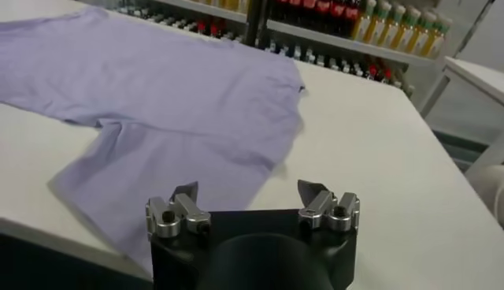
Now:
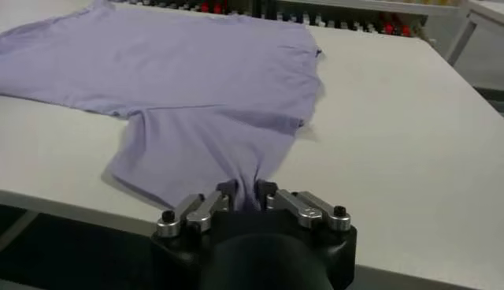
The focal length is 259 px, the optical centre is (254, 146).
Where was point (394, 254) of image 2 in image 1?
out of view
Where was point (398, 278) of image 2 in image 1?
out of view
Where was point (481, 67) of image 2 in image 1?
[453, 116]
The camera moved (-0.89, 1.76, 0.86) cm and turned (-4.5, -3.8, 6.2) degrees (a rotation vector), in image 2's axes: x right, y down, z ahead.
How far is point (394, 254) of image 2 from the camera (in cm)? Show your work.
Same point in image 1: out of view, so can't triangulate
Estimated depth ≈ 22.3 cm
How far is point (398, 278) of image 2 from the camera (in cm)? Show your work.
Same point in image 1: out of view, so can't triangulate
Estimated depth ≈ 21.4 cm
